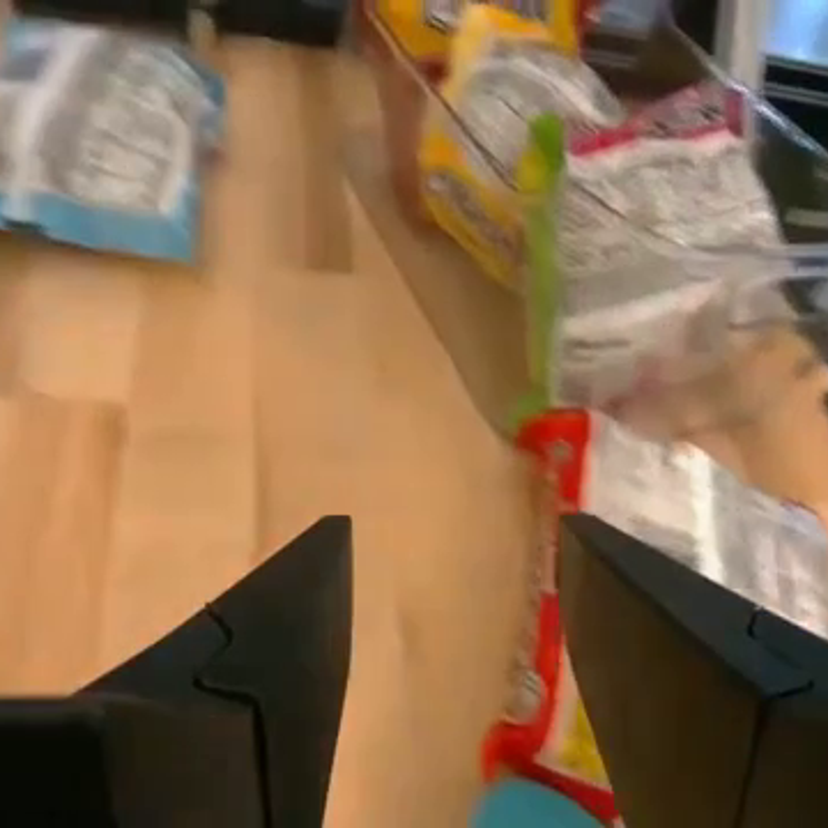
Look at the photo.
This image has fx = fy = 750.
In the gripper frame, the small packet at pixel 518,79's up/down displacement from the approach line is 83 millimeters up.
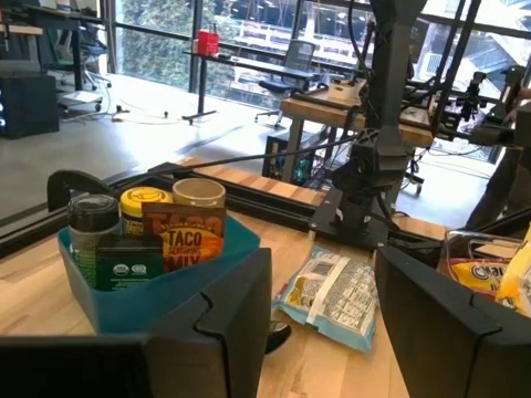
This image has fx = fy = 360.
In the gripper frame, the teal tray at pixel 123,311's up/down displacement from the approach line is 145 millimeters down.
